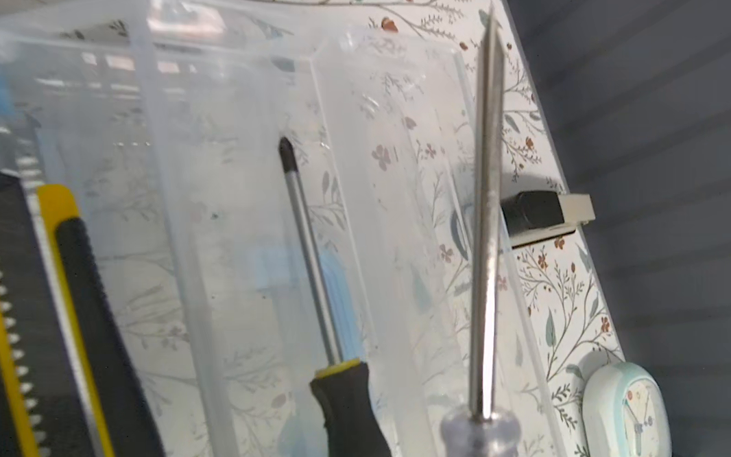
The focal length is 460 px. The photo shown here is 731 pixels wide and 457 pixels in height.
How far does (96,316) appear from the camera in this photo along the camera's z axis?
0.503ft

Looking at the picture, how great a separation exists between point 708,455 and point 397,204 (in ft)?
1.453

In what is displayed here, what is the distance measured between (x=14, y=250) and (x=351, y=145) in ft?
0.656

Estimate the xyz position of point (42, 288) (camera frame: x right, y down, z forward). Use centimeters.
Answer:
(-8.6, 1.6, 15.4)

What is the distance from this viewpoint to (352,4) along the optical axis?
0.355 metres

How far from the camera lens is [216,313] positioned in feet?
0.845

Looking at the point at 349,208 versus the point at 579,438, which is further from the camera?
the point at 579,438

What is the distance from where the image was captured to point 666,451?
0.367 m

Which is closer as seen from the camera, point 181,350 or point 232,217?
point 181,350

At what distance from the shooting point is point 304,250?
6.52 inches

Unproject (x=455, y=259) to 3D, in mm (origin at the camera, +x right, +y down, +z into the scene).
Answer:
(70, 22, 345)

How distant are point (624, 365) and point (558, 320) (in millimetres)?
75

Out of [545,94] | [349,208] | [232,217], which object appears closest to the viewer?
[232,217]

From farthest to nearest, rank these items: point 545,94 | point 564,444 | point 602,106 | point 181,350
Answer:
point 545,94, point 602,106, point 564,444, point 181,350

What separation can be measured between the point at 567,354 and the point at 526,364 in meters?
0.057

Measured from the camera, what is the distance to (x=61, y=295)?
155mm

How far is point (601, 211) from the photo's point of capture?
48.6cm

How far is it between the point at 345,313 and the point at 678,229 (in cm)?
35.6

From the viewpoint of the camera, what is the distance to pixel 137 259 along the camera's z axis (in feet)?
0.815

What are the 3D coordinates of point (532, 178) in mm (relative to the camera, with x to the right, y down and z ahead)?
(159, -44, 416)

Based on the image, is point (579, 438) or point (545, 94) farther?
point (545, 94)

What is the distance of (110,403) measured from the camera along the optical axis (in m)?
0.149

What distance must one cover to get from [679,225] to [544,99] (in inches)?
8.15
